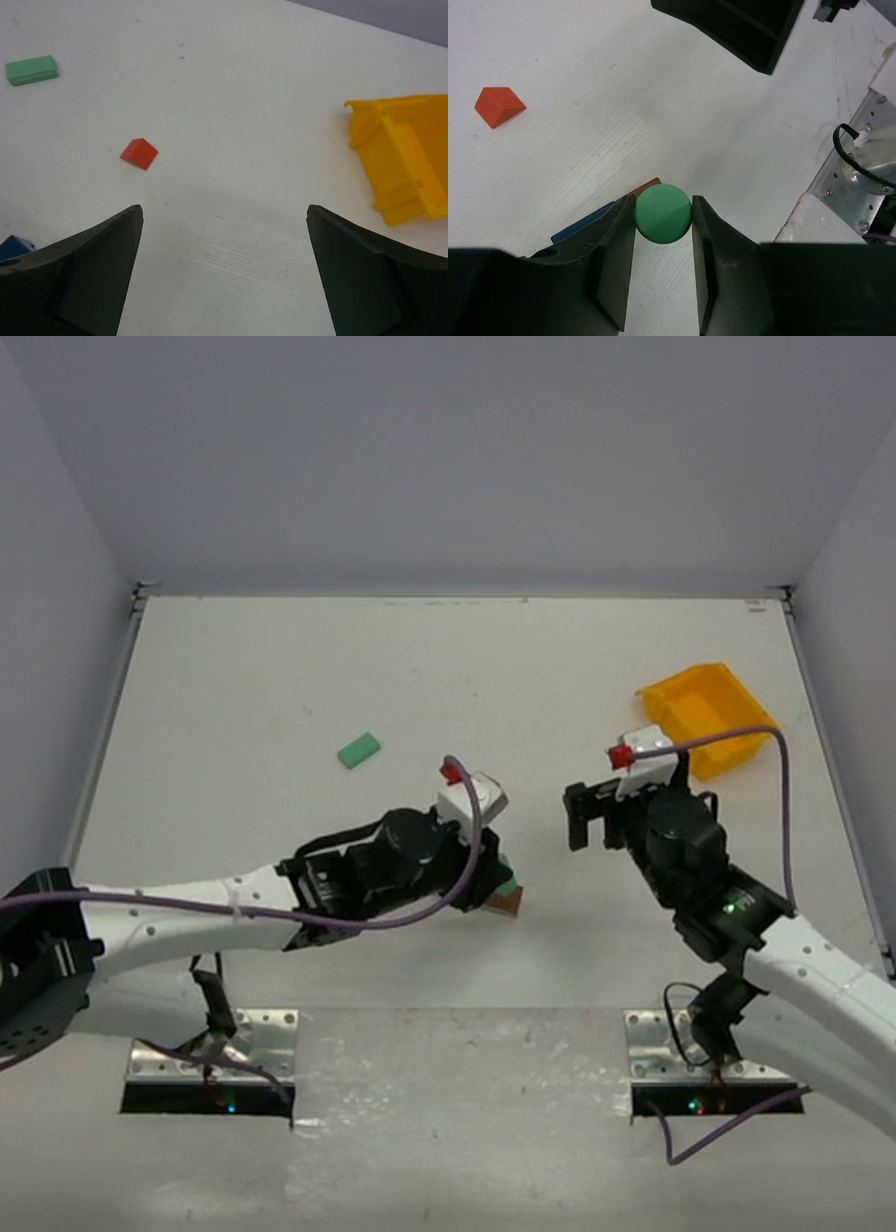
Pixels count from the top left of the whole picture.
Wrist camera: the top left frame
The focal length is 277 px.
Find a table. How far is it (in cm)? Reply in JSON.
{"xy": [231, 105], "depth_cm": 37.7}
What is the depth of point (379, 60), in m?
0.430
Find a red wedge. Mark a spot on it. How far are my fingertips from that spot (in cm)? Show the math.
Where the fingertips would meet: pixel (227, 205), depth: about 14.9 cm
Red wedge: pixel (138, 153), depth: about 31.8 cm
Forward = object depth - fingertip depth = 31.8 - 14.9 = 16.9 cm
Right of the fingertips: about -10.4 cm
Down from the fingertips: about -4.0 cm
Straight-line distance = sqrt(forward^2 + right^2 + down^2) = sqrt(16.9^2 + (-10.4)^2 + (-4.0)^2) = 20.2 cm
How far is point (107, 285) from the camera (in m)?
0.105
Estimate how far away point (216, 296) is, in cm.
27.7
